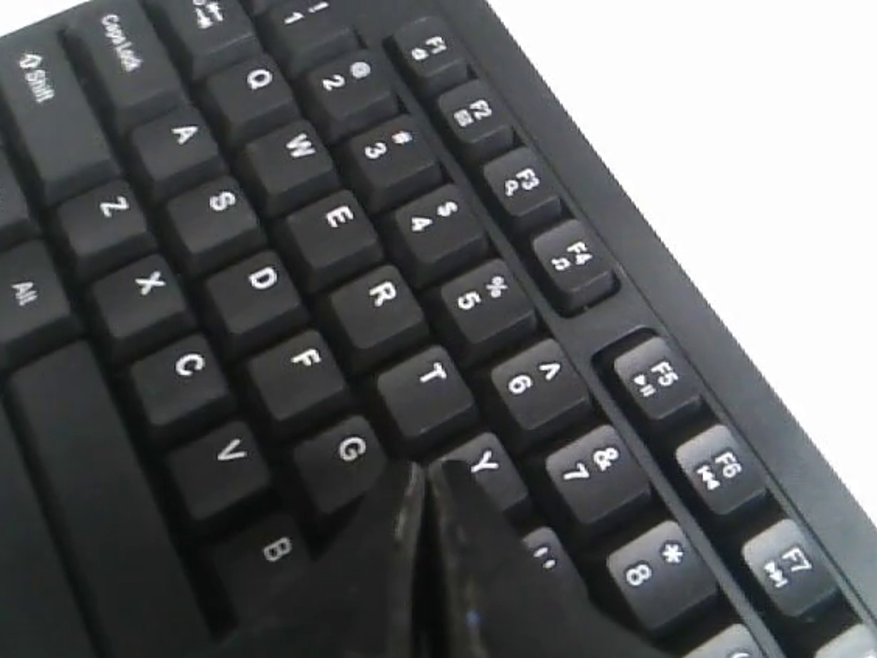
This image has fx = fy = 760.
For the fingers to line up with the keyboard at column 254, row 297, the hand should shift 3 cm left.
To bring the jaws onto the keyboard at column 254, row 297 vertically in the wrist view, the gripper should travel 3 cm up.
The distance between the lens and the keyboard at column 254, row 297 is 14 cm.
